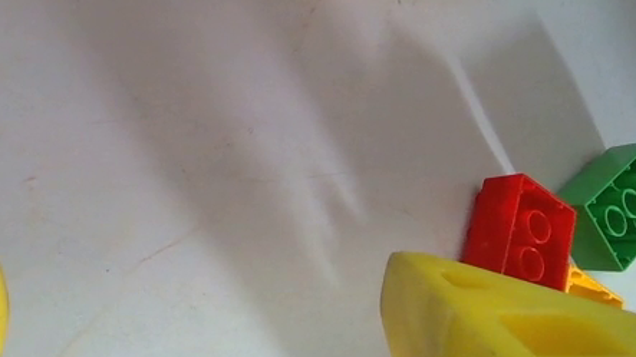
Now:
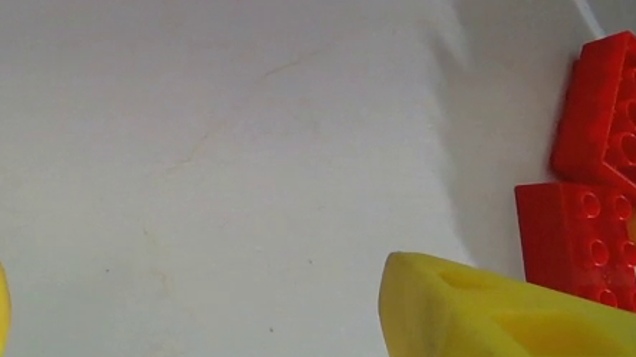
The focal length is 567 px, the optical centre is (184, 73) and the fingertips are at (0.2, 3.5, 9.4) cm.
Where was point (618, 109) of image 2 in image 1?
[511, 256]
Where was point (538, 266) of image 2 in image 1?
out of view
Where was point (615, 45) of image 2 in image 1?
[511, 185]
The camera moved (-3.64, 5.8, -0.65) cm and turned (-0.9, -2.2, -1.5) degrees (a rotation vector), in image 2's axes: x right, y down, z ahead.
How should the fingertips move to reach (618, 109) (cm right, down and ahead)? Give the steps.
In image 1: (511, 256)
Lens distortion: small
With the camera's turn undone = (511, 256) rotated by (0.9, 2.2, 1.5) degrees = (534, 259)
Disparity in y = 259 - 109 = 150 px
Pixels from centre = 259 - 73 = 186 px
Depth = (focal length * move down - pixels from centre * move ahead) / disparity = (567 * 5.8 - 186 * (-0.65)) / 150 = (3288.6 - (-120.9)) / 150 = 3409.5 / 150 = 22.7 cm
Right of the camera ≈ 17.6 cm
Down from the camera ≈ 1.5 cm
Offset = (right, down, depth) - fingertips = (17.6, 1.5, 22.7) - (0.2, 3.5, 9.4) = (17.4, -2.0, 13.3) cm
Between the fingers? no
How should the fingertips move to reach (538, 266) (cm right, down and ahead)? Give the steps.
In image 1: out of view, so can't triangulate
Depth by eye ≈ 20.3 cm
Right of the camera ≈ 12.9 cm
Down from the camera ≈ 7.0 cm
Offset = (right, down, depth) - fingertips = (12.9, 7.0, 20.3) - (0.2, 3.5, 9.4) = (12.7, 3.5, 10.9) cm
Between the fingers? no
